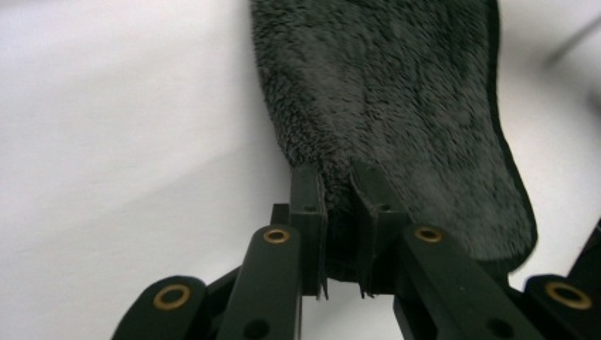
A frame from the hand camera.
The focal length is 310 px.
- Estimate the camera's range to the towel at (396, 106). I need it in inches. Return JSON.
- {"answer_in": 5.7}
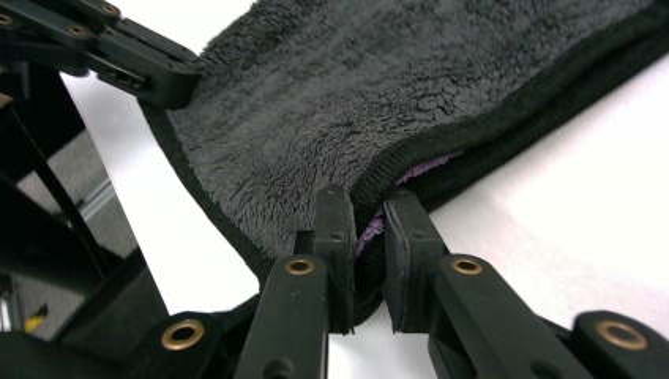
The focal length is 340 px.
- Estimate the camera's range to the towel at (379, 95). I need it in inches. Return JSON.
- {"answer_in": 4.7}
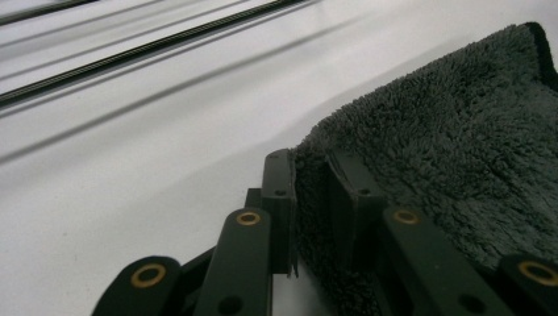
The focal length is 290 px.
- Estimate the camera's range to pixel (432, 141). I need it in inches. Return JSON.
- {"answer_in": 4.0}
